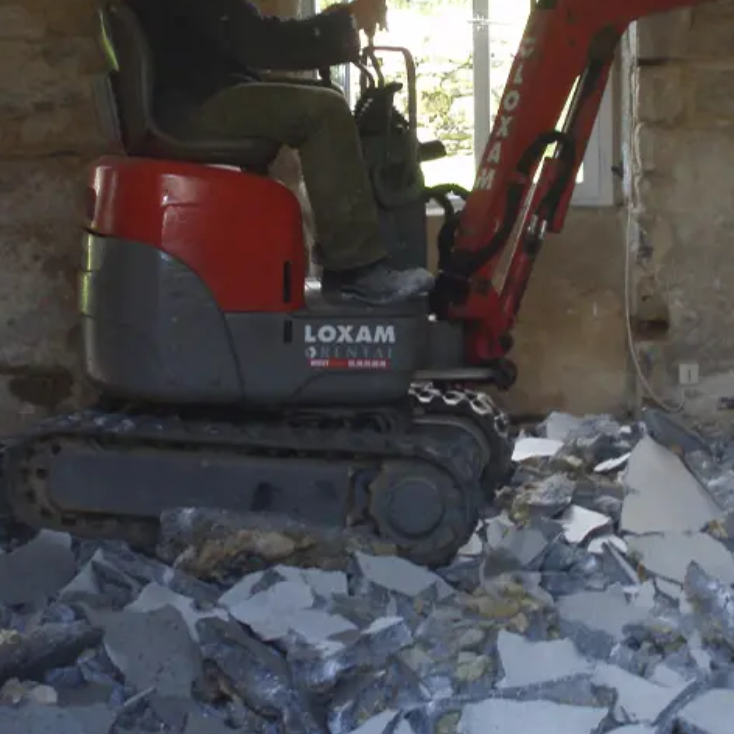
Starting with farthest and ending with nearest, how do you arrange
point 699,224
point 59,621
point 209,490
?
point 699,224
point 209,490
point 59,621

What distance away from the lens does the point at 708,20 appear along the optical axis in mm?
4982

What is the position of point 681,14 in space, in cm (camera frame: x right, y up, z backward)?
(113, 126, -498)

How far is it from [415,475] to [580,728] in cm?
114

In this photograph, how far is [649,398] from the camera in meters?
5.22

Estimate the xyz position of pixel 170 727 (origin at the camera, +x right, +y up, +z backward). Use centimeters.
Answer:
(-40, -74, -293)

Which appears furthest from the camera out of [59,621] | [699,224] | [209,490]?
[699,224]

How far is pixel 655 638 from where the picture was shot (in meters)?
3.25

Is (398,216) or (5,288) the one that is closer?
(398,216)

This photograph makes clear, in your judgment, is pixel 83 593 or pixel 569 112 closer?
pixel 83 593

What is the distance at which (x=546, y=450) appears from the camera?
489cm

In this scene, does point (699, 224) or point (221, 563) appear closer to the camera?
point (221, 563)

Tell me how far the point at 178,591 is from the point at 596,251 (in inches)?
95.9

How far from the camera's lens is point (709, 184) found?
508cm

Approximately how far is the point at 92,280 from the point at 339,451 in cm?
86

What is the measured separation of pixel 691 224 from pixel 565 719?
8.84 ft

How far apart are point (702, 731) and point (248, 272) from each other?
5.70 ft

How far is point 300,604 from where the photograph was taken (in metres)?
3.40

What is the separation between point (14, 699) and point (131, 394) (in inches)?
46.4

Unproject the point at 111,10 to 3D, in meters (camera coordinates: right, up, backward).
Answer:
(-0.72, 1.00, -3.91)

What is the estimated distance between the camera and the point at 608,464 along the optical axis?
4627 millimetres

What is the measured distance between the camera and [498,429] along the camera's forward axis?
168 inches

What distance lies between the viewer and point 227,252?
12.6ft
